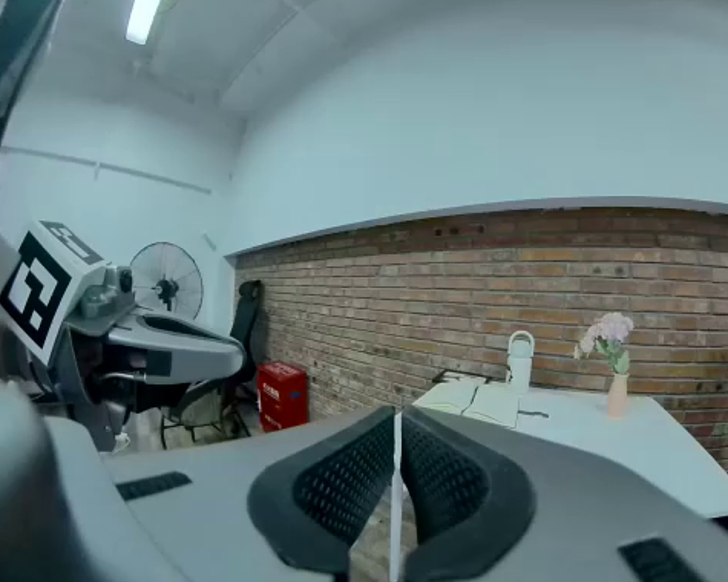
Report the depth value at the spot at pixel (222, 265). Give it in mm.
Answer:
around 2450 mm
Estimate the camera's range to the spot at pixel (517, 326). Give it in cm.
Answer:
around 74.7 cm
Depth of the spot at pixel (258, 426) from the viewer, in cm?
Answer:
around 160.7 cm
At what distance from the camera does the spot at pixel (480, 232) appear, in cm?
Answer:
around 86.0 cm
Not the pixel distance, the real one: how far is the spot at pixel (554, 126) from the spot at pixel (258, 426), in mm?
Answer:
around 2449 mm
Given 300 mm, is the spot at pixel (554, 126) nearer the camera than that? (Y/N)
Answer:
N
